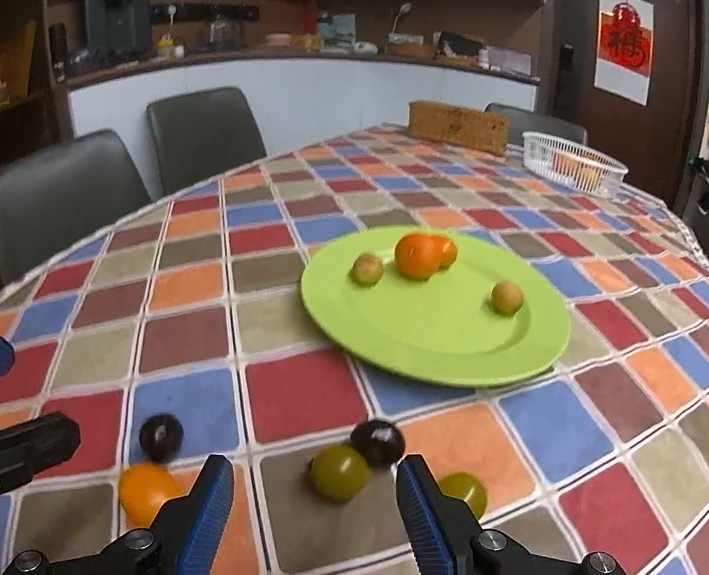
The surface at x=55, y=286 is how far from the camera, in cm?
Roughly 34.5 cm.

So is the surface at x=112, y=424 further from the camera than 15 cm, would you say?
Yes.

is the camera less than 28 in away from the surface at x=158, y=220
Yes.

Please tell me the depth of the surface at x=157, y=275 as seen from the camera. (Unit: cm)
Roughly 35.6 cm.

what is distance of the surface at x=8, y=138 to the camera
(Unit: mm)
Roughly 892 mm.

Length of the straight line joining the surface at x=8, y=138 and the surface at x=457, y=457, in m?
Roughly 1.524 m.

